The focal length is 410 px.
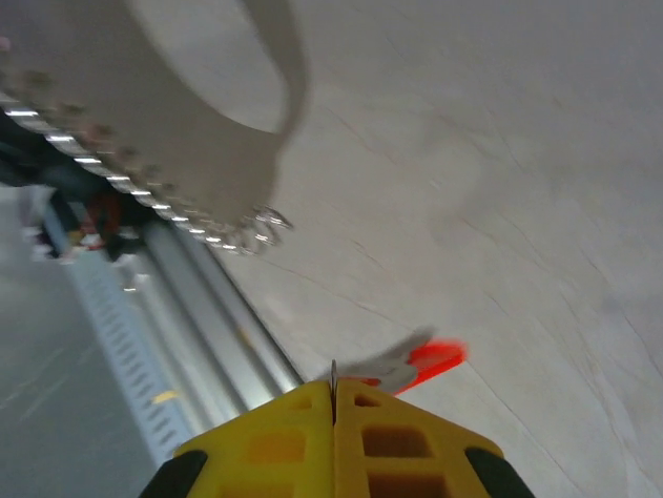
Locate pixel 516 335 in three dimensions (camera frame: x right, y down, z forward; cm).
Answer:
(11.2, 5.3, 25.1)

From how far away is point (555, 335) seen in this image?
243 millimetres

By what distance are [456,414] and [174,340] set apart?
0.737ft

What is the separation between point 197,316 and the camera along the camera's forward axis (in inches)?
13.28

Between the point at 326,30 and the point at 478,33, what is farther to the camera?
the point at 326,30

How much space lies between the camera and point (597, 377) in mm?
231

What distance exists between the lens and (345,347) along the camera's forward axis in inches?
11.28

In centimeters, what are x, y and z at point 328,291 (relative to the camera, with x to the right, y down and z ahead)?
(-0.2, 3.1, 30.1)

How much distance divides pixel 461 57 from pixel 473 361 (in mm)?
220

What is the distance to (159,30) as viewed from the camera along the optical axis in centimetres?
44.5

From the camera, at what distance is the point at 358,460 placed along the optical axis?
61 mm

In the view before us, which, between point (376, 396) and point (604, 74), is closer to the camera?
point (376, 396)

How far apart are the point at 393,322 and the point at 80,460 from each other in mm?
293

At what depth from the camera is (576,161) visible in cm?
26.2

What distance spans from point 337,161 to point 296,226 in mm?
60

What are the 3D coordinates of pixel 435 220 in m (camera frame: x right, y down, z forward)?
(0.072, -0.020, 0.286)

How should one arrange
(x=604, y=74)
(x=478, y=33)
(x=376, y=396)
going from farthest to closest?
(x=478, y=33) → (x=604, y=74) → (x=376, y=396)

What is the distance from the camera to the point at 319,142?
0.335 meters

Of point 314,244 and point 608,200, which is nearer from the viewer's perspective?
point 608,200

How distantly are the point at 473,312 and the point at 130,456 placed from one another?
0.289 meters

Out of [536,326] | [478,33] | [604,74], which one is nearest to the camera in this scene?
[536,326]

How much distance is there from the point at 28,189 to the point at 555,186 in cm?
52.5

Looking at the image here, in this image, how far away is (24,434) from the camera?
371 mm
